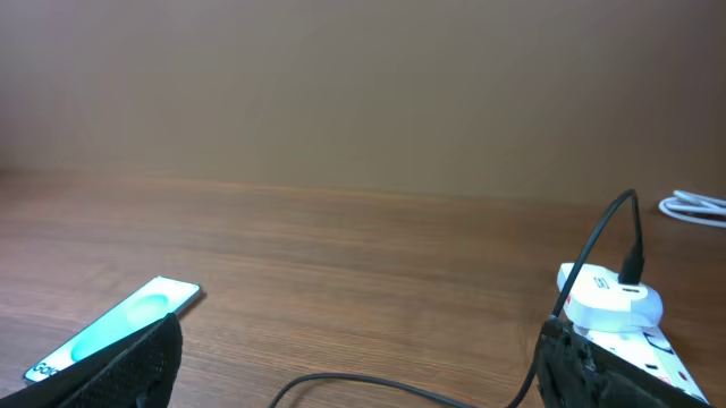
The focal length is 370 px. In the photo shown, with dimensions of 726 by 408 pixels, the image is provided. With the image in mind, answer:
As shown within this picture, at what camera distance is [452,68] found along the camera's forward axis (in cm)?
52.6

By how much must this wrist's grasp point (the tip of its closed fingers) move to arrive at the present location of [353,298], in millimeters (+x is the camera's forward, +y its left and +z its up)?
(293, 6, -66)

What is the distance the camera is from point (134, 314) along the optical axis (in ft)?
1.173

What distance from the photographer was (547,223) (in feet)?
1.709

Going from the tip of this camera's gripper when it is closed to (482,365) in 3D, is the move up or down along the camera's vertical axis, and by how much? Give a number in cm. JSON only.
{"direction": "down", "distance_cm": 10.2}

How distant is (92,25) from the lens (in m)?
0.622

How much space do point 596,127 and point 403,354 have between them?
0.429 m

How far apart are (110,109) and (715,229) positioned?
3.267 feet

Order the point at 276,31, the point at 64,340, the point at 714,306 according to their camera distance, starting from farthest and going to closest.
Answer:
the point at 276,31 > the point at 714,306 > the point at 64,340

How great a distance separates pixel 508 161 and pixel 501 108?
84mm

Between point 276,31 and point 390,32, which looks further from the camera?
point 276,31

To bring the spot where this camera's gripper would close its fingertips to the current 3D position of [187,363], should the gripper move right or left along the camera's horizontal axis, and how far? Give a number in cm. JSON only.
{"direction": "left", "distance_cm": 14.8}

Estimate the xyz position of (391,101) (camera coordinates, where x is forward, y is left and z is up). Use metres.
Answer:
(0.566, -0.050, 0.156)

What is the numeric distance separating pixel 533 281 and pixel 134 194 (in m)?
0.642

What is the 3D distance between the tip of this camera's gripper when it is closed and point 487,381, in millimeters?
249

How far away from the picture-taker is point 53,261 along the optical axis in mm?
460

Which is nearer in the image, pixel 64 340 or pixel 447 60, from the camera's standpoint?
pixel 64 340

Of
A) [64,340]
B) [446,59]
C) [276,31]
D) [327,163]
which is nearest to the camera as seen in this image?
[64,340]

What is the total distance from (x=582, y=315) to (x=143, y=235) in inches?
21.09

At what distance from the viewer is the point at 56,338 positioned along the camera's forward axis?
0.344 metres

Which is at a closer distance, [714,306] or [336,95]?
[714,306]

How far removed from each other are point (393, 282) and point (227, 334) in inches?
7.00

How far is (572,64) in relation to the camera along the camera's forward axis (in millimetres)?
490

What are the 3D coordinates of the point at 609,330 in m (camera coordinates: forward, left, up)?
(0.300, -0.206, -0.105)

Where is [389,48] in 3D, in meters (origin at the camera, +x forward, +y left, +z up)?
(0.532, -0.044, 0.225)

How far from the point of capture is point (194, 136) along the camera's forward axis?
0.674 meters

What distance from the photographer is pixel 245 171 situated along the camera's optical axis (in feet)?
2.241
